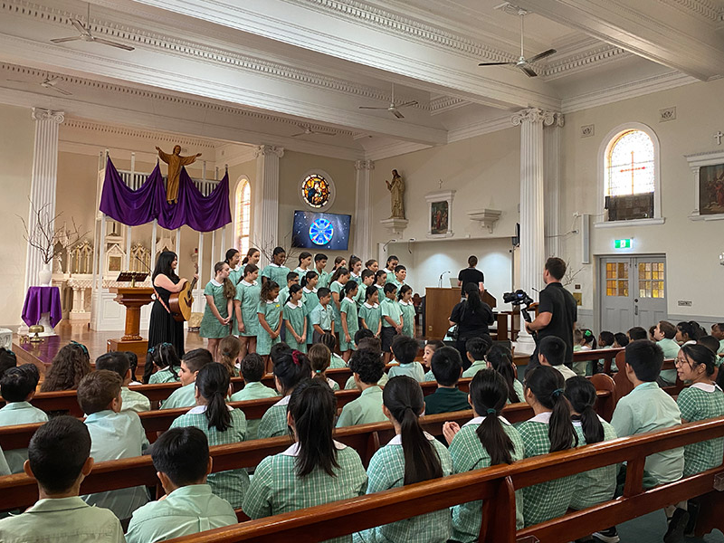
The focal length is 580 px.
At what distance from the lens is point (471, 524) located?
220cm

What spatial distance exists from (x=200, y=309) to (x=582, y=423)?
12.6m

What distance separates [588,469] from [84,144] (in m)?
15.1

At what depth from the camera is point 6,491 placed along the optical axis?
1892mm

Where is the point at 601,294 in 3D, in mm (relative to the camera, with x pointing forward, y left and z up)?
(10780, -4410, -426)

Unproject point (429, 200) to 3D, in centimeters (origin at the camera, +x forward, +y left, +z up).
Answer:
(1381, -160, 169)

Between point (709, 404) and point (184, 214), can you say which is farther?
point (184, 214)

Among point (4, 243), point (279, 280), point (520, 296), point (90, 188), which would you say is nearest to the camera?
point (520, 296)

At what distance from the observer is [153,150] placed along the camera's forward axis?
15.5 metres

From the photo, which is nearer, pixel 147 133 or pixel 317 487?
pixel 317 487

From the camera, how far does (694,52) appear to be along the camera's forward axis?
8.48 metres

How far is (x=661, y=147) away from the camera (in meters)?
9.89

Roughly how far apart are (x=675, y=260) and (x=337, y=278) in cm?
585

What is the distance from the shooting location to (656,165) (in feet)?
32.6

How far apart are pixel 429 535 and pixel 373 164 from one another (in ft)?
46.1

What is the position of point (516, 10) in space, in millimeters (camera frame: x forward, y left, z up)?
(8666, -2293, 3884)

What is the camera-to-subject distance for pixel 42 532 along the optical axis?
143cm

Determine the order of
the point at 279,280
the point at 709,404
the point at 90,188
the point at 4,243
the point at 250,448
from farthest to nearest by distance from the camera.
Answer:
the point at 90,188 > the point at 4,243 > the point at 279,280 > the point at 709,404 > the point at 250,448

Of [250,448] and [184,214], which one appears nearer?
[250,448]

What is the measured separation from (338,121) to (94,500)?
32.7 feet

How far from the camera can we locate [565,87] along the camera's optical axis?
1093 centimetres

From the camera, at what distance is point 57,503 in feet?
4.90

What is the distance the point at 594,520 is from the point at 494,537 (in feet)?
2.06
